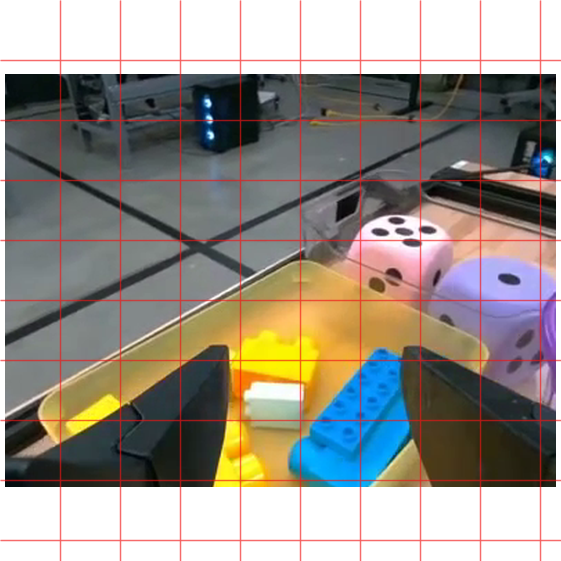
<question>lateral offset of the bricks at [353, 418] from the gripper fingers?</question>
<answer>3.7 centimeters right</answer>
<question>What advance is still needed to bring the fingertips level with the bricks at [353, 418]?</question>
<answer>14.7 centimeters</answer>
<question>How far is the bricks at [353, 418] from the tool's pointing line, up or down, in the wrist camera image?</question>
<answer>12.1 centimeters down</answer>
